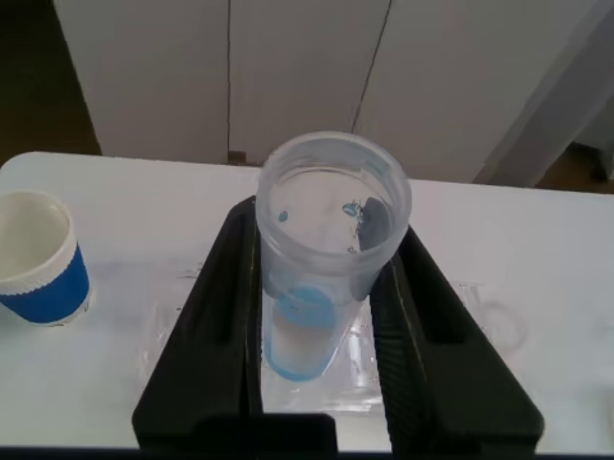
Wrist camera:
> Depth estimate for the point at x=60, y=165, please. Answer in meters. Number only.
0.406
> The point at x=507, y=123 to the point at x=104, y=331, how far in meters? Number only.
1.009
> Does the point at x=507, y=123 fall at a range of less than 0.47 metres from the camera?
no
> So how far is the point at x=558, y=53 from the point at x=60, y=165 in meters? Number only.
0.929
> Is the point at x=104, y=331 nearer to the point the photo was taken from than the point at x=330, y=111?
yes
